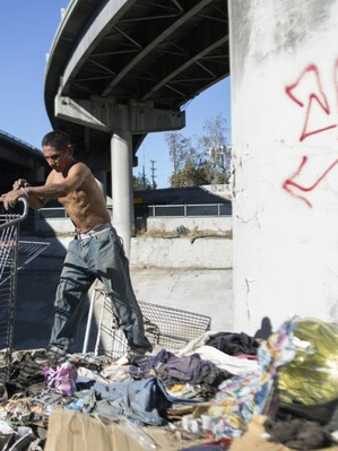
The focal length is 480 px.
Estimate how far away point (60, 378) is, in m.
3.565
